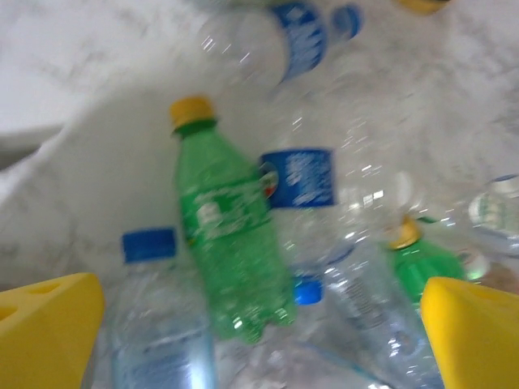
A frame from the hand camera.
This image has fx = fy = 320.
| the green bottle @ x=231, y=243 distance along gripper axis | 0.081 meters. |
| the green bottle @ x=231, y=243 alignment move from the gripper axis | Left by 0.018 meters and down by 0.046 meters. |
